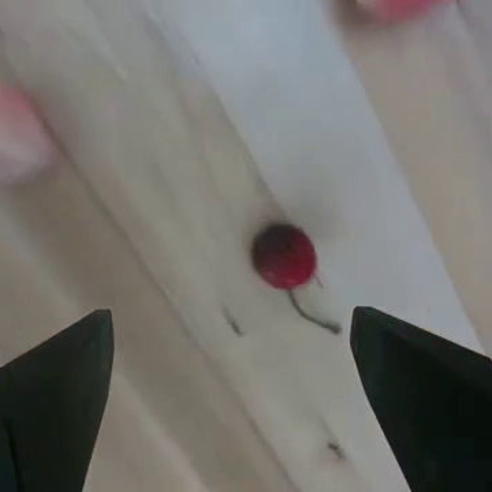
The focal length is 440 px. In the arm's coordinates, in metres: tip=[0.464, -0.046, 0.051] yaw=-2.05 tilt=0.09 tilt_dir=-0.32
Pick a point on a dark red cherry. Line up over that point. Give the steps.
Dark red cherry: pixel (284, 256)
Where the gripper would land: (221, 255)
Offset right in the image ≈ 0.021 m
Offset up in the image ≈ 0.004 m
Image right, in the arm's axes = (cos(yaw), sin(yaw)) = (cos(-2.05), sin(-2.05)) = (-0.461, -0.887)
Image up, in the arm's axes = (-sin(yaw), cos(yaw)) = (0.887, -0.461)
Move = offset right × image right + offset up × image up = 0.021 × (-0.461, -0.887) + 0.004 × (0.887, -0.461) = (-0.006, -0.020) m
Goal = tip + move = (0.464, -0.046) + (-0.006, -0.020) = (0.458, -0.066) m
Distance to move = √((-0.006)² + (-0.020)²) = 0.021 m
Already lined up (within 0.02 m)? 0.021 ≥ 0.02, so no
